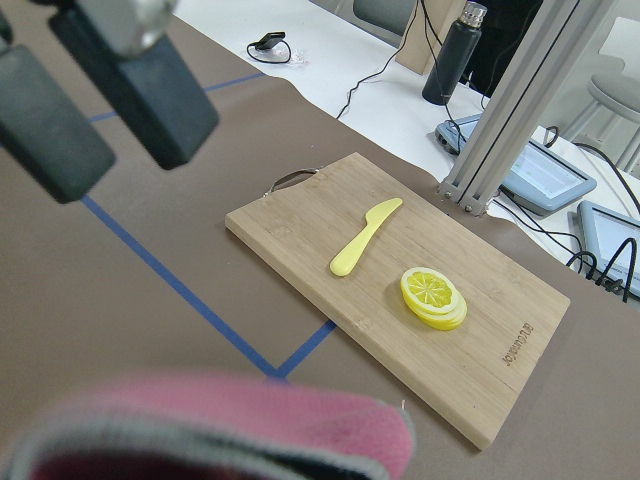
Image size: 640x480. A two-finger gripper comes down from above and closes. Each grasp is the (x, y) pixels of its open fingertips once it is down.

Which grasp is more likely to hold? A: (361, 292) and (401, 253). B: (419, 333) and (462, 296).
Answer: B

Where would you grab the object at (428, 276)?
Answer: [[390, 278], [468, 329]]

